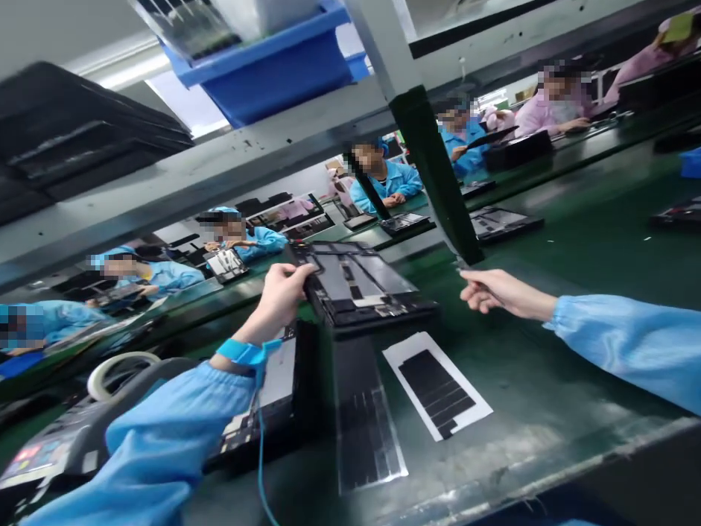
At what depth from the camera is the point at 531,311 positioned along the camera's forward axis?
9.96 inches

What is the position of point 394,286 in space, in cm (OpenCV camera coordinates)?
(6.6, 4.5, 32.8)

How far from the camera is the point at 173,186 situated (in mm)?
384

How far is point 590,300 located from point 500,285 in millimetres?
84

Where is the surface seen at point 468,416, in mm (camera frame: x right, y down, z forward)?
(129, 219, 238)

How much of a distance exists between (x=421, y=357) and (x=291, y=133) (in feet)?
1.570

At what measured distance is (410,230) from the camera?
822 mm

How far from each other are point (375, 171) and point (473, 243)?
1087 mm

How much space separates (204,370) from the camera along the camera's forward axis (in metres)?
0.227

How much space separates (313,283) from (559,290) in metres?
0.383

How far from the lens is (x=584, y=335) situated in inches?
7.70

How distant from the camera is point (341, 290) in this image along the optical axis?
29.6cm

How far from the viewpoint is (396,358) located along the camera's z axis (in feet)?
1.131

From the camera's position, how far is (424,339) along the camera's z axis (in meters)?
0.352

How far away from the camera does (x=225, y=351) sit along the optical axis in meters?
0.244

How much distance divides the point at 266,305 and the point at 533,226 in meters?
0.583

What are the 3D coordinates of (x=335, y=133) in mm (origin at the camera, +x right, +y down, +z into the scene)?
(-46, -593, 809)
